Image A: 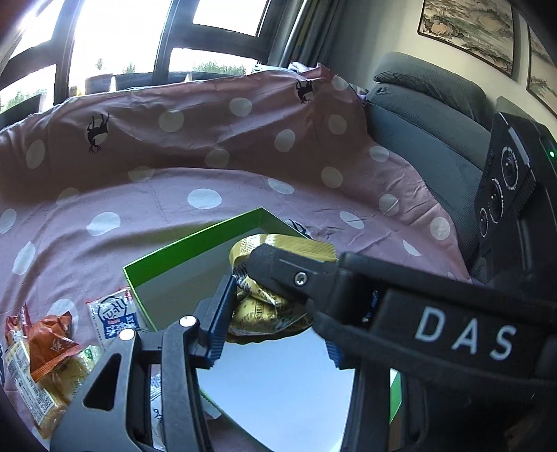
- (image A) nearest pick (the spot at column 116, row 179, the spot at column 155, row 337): The spot at column 155, row 337
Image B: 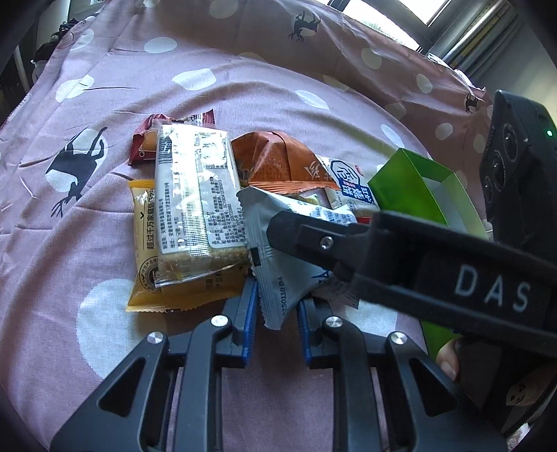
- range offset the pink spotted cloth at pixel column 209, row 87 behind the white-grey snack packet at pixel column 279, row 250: 4.8 in
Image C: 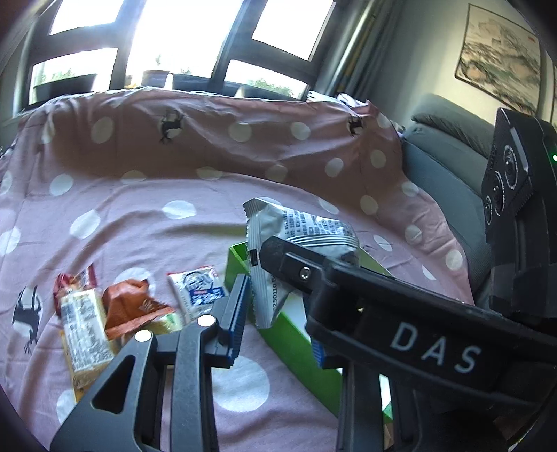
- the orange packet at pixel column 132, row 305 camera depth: 6.5 in
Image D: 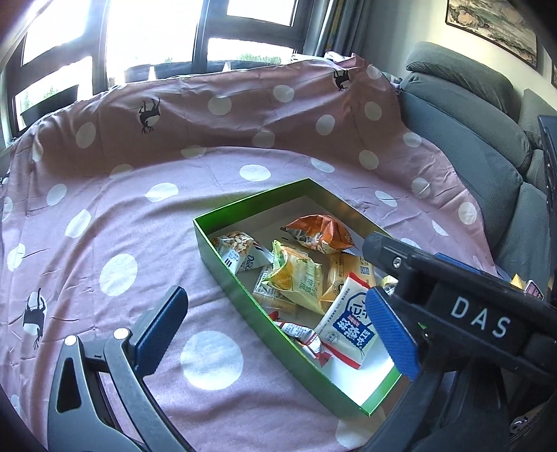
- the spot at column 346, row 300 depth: 8.8 in
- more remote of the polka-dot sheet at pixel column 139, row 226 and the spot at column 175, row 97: The spot at column 175, row 97
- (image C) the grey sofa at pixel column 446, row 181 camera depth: 25.1 in
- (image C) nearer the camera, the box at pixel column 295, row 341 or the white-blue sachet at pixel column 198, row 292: The box
